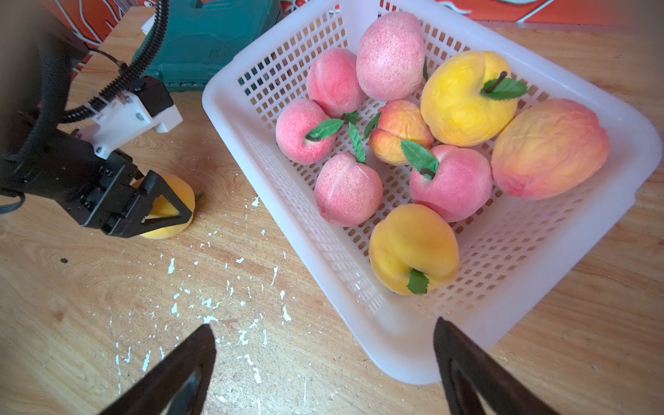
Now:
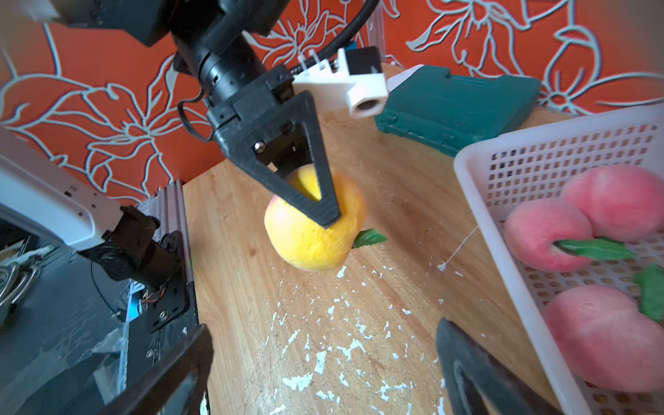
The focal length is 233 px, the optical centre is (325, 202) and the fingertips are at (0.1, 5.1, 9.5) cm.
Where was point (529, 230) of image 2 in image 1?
[285, 137]
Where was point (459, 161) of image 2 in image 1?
[206, 99]
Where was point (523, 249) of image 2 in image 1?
[291, 153]
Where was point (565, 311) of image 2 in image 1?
[318, 188]
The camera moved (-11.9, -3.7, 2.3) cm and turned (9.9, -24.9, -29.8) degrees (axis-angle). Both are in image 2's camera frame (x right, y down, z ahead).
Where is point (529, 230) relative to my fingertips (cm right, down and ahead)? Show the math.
Match in image 1: (285, 137)
Lens distortion: small
Without the rotation = (285, 137) rotated by (-9.9, 24.9, 29.8) degrees = (412, 191)
Parallax in x = 412 − 529 = -117 px
Pixels from centre = 412 − 325 = 87 px
Depth = (focal length × move right − pixels from centre × move ahead) / parallax = (233 × (-11.9) − 87 × 2.3) / (-117) = (-2772.7 − 200.1) / (-117) = -2972.8 / (-117) = 25.4 cm
Right of the camera ≈ 22.4 cm
Down from the camera ≈ 2.9 cm
Offset = (right, down, depth) − fingertips = (22.4, 2.9, 25.4) − (0.1, 5.1, 9.5) = (22.3, -2.2, 15.9) cm
Between the fingers? no
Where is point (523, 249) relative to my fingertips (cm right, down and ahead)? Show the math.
Match in image 1: (291, 153)
Lens distortion: small
Without the rotation = (291, 153) rotated by (-9.9, 24.9, 29.8) degrees = (409, 208)
Parallax in x = 409 − 523 = -114 px
Pixels from centre = 409 − 325 = 84 px
Depth = (focal length × move right − pixels from centre × move ahead) / parallax = (233 × (-11.9) − 84 × 2.3) / (-114) = (-2772.7 − 193.2) / (-114) = -2965.9 / (-114) = 26.0 cm
Right of the camera ≈ 22.2 cm
Down from the camera ≈ 4.9 cm
Offset = (right, down, depth) − fingertips = (22.2, 4.9, 26.0) − (0.1, 5.1, 9.5) = (22.1, -0.2, 16.5) cm
Between the fingers? no
